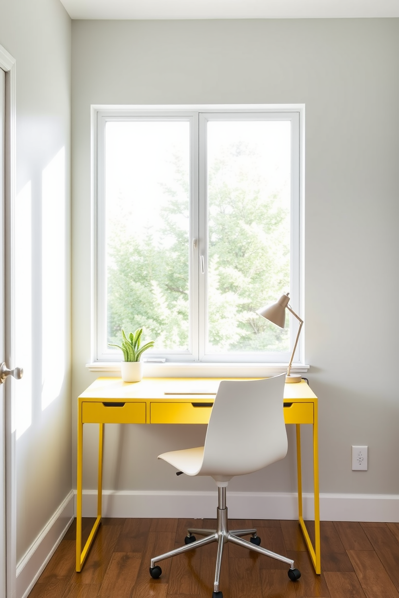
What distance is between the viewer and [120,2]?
2334 mm

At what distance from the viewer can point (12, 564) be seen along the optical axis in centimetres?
175

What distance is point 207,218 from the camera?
2.62m

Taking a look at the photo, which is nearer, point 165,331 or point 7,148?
point 7,148

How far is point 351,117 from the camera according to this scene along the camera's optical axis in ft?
8.12

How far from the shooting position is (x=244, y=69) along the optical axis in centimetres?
249

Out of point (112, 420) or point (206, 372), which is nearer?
point (112, 420)

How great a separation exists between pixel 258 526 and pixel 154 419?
919mm

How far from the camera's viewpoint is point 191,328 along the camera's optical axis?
2.63 metres

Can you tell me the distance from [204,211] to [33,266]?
106cm

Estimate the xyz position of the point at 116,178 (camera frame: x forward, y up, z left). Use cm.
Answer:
(265, 72, 50)

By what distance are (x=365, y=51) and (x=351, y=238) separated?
3.40 feet

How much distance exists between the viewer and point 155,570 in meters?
1.96

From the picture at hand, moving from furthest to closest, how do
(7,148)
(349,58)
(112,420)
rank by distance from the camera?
1. (349,58)
2. (112,420)
3. (7,148)

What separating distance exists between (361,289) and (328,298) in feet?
0.63

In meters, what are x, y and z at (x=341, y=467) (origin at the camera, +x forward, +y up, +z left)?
(2.51, -0.95, -0.80)

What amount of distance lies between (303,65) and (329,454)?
7.18 feet

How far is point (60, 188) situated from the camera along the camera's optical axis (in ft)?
7.71

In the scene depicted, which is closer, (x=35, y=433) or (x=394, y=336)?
(x=35, y=433)

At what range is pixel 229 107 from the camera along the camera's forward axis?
2.54 m

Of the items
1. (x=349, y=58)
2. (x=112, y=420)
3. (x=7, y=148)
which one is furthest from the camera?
(x=349, y=58)

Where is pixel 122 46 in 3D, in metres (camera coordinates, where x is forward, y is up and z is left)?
(2.50, 1.42, 0.43)

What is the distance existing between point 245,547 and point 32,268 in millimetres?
1628
